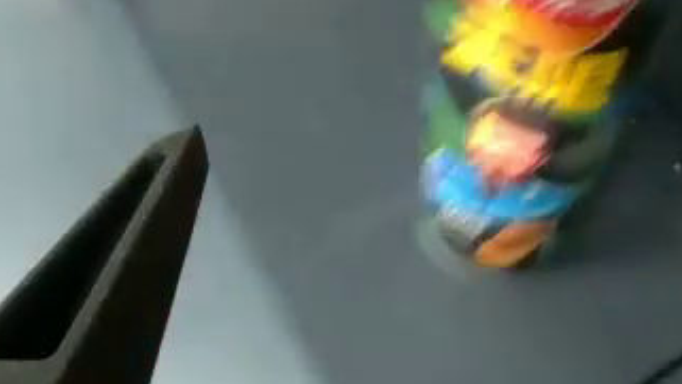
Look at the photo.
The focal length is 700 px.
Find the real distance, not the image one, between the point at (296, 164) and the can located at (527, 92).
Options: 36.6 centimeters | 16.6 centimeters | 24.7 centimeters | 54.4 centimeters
16.6 centimeters
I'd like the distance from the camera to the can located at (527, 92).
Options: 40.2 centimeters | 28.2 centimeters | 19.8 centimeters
19.8 centimeters
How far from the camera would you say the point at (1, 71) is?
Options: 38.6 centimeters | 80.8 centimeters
38.6 centimeters
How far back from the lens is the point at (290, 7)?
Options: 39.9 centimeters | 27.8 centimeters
39.9 centimeters
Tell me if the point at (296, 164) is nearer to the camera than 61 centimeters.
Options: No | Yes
Yes
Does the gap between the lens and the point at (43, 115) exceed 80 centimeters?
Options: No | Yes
No
